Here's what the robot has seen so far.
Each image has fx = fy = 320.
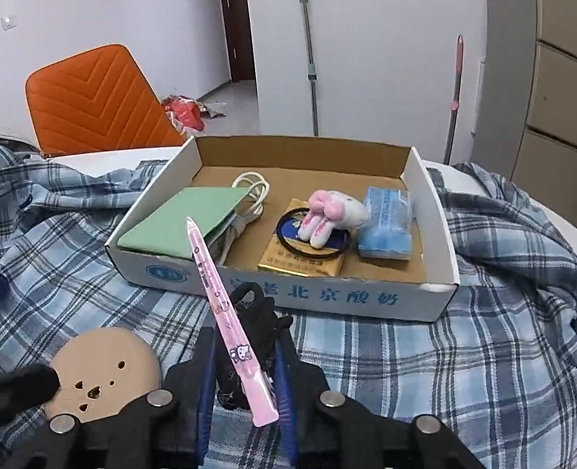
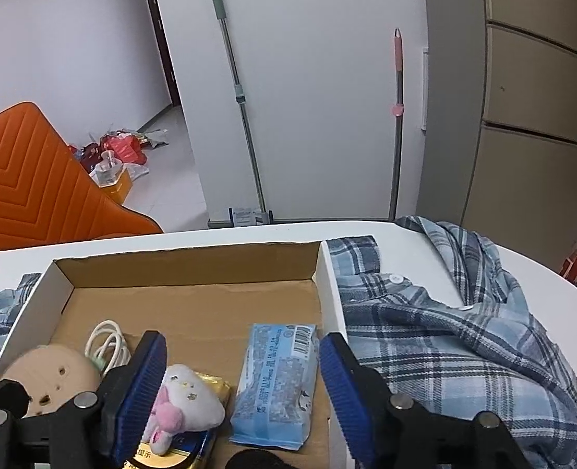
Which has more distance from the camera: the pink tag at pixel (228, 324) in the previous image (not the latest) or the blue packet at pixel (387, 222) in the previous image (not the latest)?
I think the blue packet.
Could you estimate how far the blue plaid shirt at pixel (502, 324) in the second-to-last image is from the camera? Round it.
Maybe 20 cm.
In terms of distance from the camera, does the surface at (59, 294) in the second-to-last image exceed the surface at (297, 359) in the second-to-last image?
Yes.
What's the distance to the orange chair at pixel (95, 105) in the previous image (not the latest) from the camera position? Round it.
Approximately 74 cm.
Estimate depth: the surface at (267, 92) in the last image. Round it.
I'd say 112 cm.
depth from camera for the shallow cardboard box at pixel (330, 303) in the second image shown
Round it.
About 20 cm from the camera.
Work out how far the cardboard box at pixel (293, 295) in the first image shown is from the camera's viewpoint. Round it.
I'd estimate 20 cm.
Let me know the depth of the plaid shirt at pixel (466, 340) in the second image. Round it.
It's roughly 16 cm from the lens.
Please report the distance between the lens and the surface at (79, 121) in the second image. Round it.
The surface at (79, 121) in the second image sits about 205 cm away.
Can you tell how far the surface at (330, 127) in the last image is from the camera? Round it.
About 119 cm.
